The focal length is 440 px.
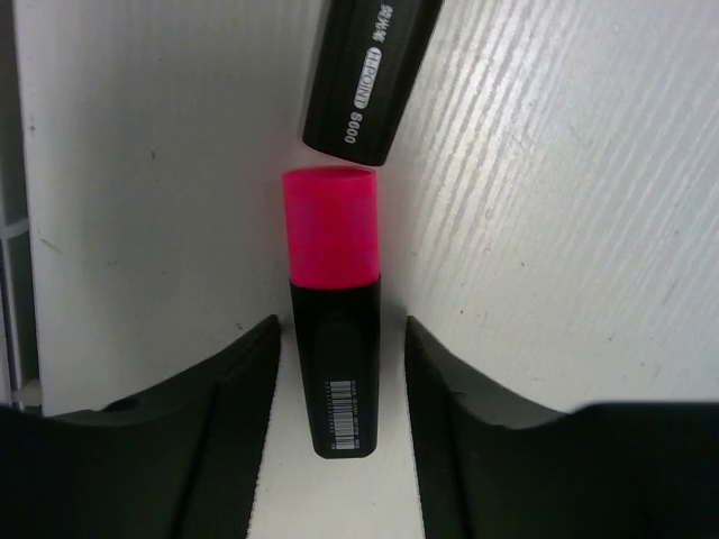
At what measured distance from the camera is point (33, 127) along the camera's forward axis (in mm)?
123

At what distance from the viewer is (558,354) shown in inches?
6.22

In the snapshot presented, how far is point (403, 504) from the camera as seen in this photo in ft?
0.618

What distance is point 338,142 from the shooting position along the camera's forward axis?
116mm

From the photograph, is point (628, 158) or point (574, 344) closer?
point (628, 158)

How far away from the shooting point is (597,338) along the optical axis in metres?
0.156

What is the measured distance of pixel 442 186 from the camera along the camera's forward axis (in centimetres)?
13.2

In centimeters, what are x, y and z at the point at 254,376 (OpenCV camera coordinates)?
(-2.6, 2.5, 11.0)

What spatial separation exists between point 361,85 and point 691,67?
0.092 meters

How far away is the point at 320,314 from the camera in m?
0.132

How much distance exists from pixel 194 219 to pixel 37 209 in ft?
0.157

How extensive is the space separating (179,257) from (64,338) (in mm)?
54

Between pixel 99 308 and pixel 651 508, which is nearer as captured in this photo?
pixel 651 508

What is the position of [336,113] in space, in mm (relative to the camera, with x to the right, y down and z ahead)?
(-6, -42, 113)

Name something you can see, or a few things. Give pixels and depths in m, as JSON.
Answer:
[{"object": "pink-capped black highlighter", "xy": [334, 338], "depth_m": 0.136}]

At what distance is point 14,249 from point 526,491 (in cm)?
15.9

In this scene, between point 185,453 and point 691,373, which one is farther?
point 691,373

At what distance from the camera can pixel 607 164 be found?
130mm
